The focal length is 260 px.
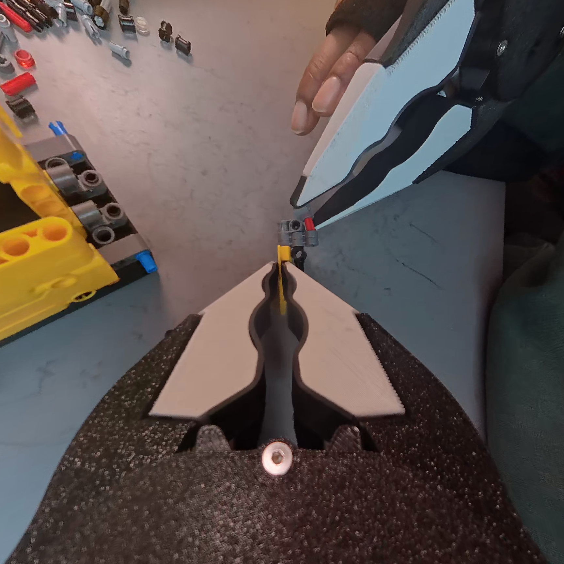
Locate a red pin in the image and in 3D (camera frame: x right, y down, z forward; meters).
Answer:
[308,223], at (0.015, -0.033, 0.150)

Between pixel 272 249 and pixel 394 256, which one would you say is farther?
pixel 394 256

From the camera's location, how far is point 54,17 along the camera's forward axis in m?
0.15

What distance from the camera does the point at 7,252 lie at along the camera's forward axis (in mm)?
63

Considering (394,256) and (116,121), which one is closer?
(116,121)

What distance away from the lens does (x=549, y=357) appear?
170 mm

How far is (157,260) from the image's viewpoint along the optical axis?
5.56 inches

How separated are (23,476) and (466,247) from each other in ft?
1.01

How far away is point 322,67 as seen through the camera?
0.14 meters

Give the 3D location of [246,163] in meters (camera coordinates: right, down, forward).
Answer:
(-0.023, -0.077, 0.176)

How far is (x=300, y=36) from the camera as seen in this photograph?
22.5cm

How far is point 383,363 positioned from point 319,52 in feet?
0.49

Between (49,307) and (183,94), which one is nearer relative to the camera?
(49,307)

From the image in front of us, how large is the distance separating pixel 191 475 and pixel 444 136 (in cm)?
18.2

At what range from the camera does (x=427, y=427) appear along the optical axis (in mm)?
60

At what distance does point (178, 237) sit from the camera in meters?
0.15

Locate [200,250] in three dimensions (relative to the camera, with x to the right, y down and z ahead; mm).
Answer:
(-46, -18, 150)

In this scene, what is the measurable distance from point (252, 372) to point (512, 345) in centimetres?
21.3
